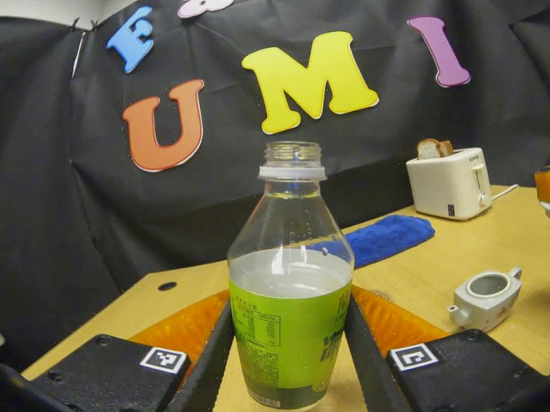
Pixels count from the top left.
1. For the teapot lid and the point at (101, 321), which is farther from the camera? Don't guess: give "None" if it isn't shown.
None
2. How far from the camera would you say the small white teapot is in centimeters? Don't guess: give "None" if it isn't shown.
Approximately 13.0 cm
3. Locate a bottle with one point. Don't guess: give "None" if it isn't shown.
(288, 291)
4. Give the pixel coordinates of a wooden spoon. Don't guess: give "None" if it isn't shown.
None
